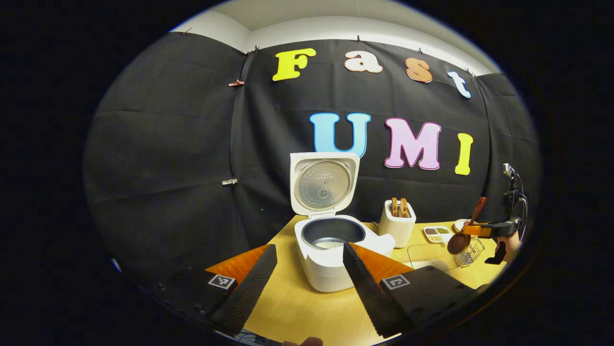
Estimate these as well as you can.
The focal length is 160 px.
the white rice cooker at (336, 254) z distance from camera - 29.8 cm
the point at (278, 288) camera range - 33.5 cm
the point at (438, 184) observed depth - 64.0 cm
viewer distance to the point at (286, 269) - 42.9 cm
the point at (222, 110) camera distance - 74.3 cm
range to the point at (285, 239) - 62.9 cm
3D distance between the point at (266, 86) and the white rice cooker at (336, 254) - 101.9 cm
